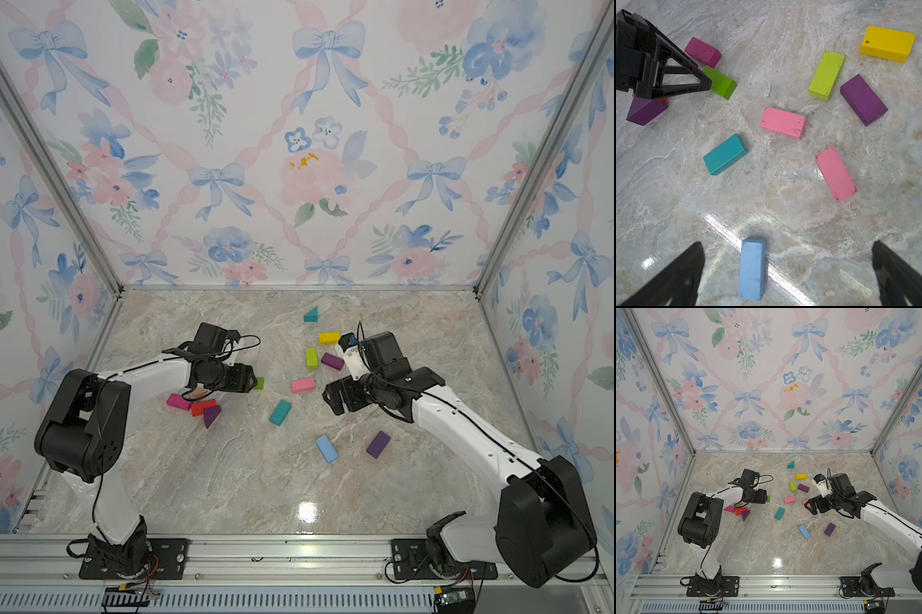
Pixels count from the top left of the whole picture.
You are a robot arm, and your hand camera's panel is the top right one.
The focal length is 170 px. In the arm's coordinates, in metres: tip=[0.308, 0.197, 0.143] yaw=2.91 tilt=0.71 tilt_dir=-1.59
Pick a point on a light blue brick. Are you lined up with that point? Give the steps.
Light blue brick: at (752, 269)
Going straight down, the gripper lands at: (810, 219)
Error right in the image ≈ -0.071 m
Error up in the image ≈ -0.054 m
Image right, in the arm's axes = (cos(yaw), sin(yaw)) = (cos(2.91), sin(2.91)) = (-0.973, 0.230)
Image up, in the arm's axes = (-sin(yaw), cos(yaw)) = (-0.230, -0.973)
Move = error right × image right + error up × image up = -0.071 × (-0.973, 0.230) + (-0.054) × (-0.230, -0.973) = (0.082, 0.036) m
Goal = tip + move = (0.308, 0.197) + (0.082, 0.036) = (0.390, 0.233) m
Distance to move = √(0.082² + 0.036²) = 0.090 m
Lined up (within 0.02 m)? 0.090 ≥ 0.02, so no
